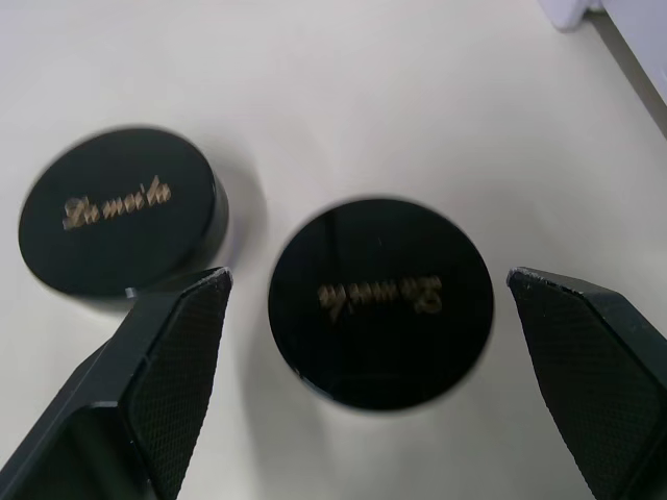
Point (566, 279) sits 8cm from the camera.
The camera sees point (261, 472) at a depth of 10cm.
Point (188, 195) lies at roughly 11cm from the camera.
From where the picture was taken, point (476, 348) is about 9cm away.
Going straight from point (476, 348) to point (566, 279) covers 2cm.
